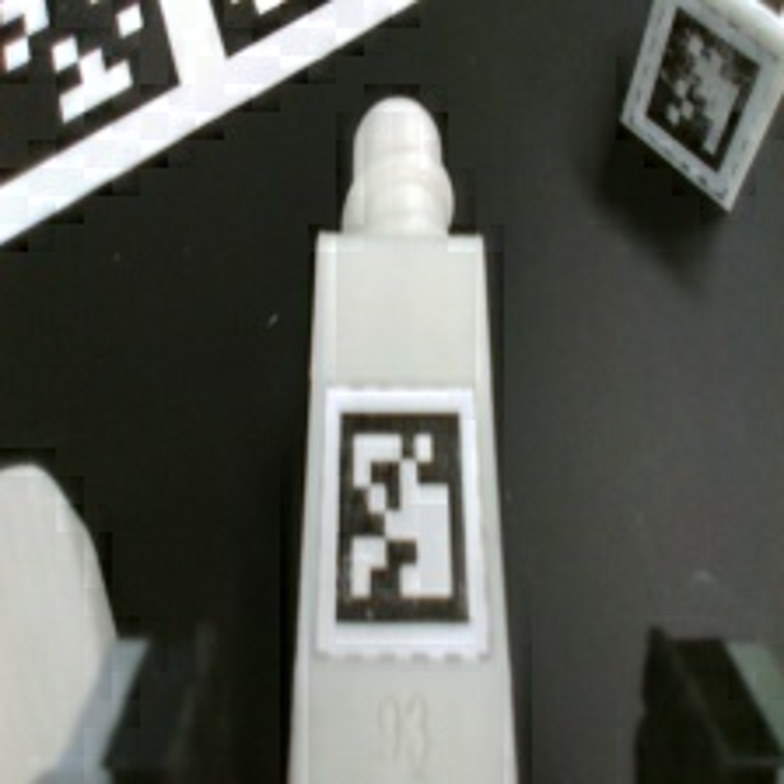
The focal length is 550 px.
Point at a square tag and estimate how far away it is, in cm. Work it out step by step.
Pixel: (400, 558)
Opposite edges: (323, 523), (477, 523)
Span in pixels = 477 - 323 = 154 px
Physical span ≈ 2.3 cm
Distance from the camera = focal length * physical span / span in pixels = 550 * 2.3 / 154 = 8.2 cm
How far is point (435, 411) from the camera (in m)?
0.090
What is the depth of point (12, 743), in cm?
8.2
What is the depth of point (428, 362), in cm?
9.3
